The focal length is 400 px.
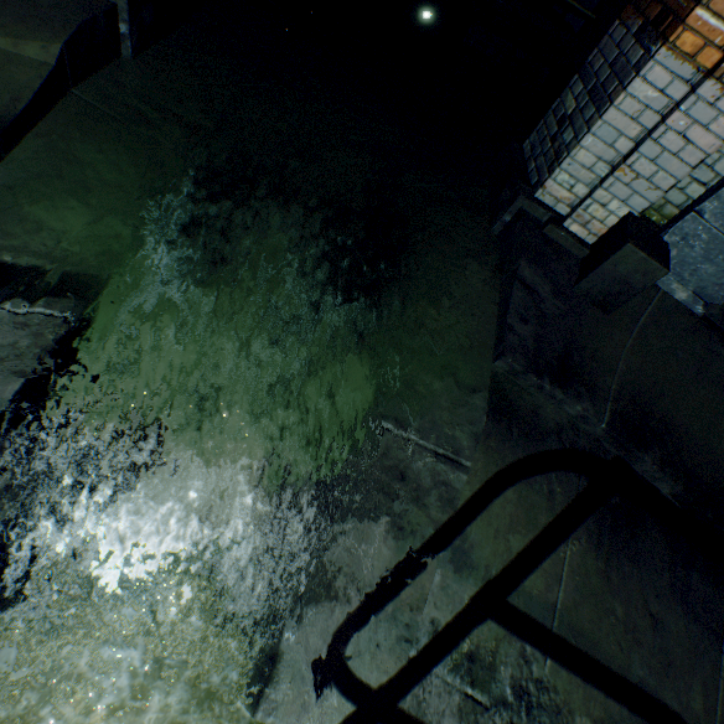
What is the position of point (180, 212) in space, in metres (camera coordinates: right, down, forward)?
(-1.15, -0.94, 2.48)

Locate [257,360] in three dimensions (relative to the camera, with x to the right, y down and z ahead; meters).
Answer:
(-0.57, -0.01, 2.16)

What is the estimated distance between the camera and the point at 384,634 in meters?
1.57

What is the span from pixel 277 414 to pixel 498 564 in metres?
1.30

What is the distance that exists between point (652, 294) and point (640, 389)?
30.7 inches

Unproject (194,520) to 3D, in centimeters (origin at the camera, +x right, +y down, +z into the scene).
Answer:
(-78, 73, 185)

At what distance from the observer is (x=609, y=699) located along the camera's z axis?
69.0 inches

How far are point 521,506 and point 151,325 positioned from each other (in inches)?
83.9

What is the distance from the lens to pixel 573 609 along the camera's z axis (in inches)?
75.0

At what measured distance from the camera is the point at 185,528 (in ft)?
6.02

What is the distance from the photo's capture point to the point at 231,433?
6.60 ft

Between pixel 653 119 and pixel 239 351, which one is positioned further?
pixel 653 119

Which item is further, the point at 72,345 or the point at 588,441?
the point at 588,441

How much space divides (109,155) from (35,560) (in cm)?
214

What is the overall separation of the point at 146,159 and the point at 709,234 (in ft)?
12.1

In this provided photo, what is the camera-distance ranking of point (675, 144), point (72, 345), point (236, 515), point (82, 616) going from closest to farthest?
point (72, 345)
point (236, 515)
point (675, 144)
point (82, 616)

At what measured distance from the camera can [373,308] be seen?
8.84 feet

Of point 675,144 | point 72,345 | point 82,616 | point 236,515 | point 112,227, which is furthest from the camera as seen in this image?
point 82,616

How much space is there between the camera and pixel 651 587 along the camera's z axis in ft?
7.03

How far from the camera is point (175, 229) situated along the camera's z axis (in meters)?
2.39

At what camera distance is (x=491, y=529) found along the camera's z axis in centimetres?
195

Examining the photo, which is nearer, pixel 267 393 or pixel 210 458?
pixel 210 458

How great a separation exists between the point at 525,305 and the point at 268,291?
1.74 m
